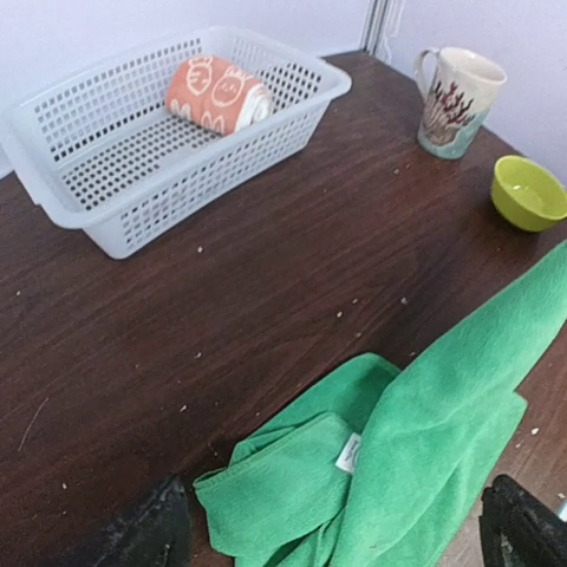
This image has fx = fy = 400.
**Question:** Need the left-right offset of the narrow green towel strip at pixel (437, 419) wrt the fingertips.
(A) left 74 millimeters (B) right 74 millimeters
**Answer:** B

**Question:** What's the distance to the narrow green towel strip at pixel (437, 419) from the camera position?
(A) 548 millimeters (B) 1118 millimeters (C) 132 millimeters (D) 269 millimeters
**Answer:** D

